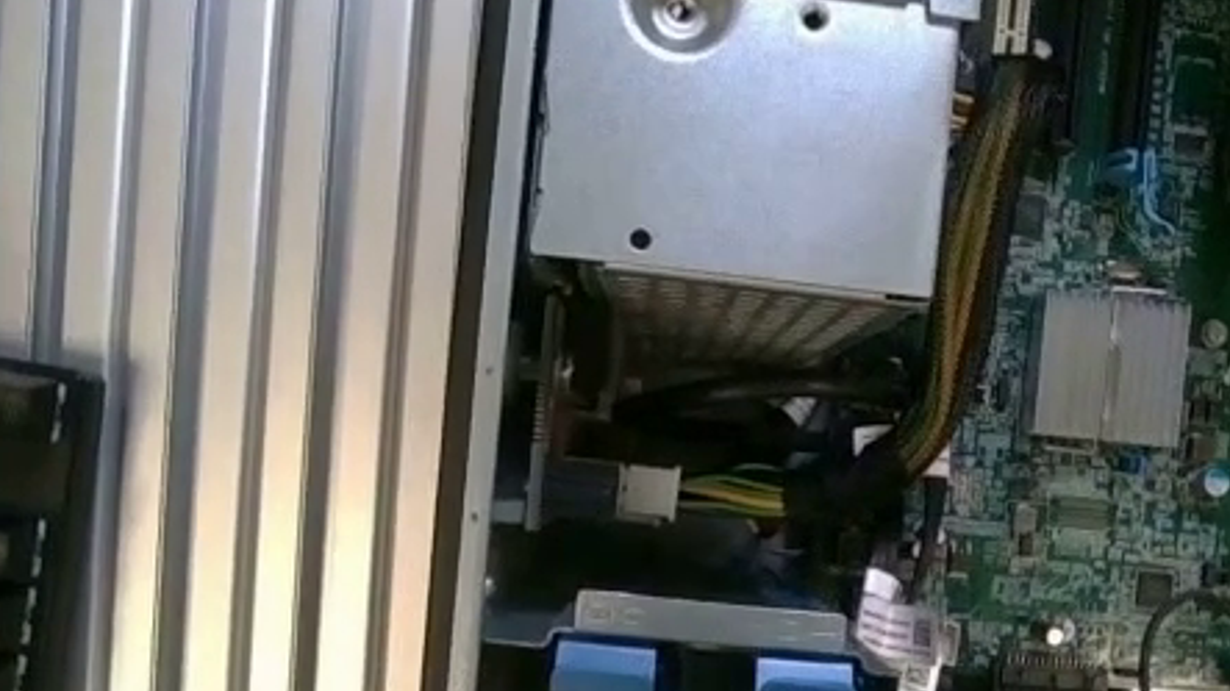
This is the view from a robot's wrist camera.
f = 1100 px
object width the small finned silver heatsink: 4.5 cm
depth reading for the small finned silver heatsink: 31.4 cm
